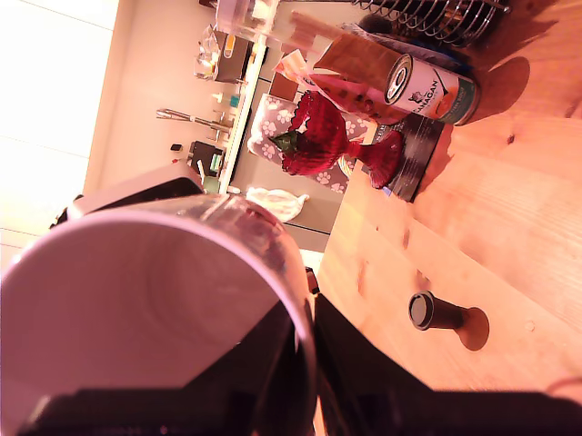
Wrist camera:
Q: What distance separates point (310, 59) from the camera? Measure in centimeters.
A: 53.6 cm
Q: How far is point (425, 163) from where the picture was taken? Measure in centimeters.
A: 52.3 cm
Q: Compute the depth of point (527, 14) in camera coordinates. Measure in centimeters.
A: 40.7 cm
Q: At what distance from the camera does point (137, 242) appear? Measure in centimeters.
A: 14.9 cm
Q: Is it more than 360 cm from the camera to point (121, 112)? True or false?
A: false
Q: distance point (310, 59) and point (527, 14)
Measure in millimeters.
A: 245 mm
